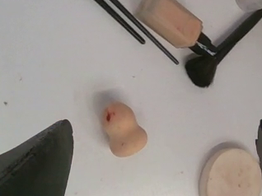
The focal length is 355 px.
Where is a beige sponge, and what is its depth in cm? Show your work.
Pixel: (124, 129)
Edges: (106, 106), (135, 153)
Size in pixels = √((135 - 106)² + (153 - 106)²) = 55 px
True size ≈ 5.3 cm
Depth = focal length × true size / size in pixels = 355 × 5.3 / 55 = 34.2 cm
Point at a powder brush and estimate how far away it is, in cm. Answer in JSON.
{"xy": [225, 51], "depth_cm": 43.2}
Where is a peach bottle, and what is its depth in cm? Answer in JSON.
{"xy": [171, 18], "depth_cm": 37.2}
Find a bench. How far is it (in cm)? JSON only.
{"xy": [23, 51], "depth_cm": 32.4}
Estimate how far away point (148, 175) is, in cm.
38.3
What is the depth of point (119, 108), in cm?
34.2
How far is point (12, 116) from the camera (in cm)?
31.7
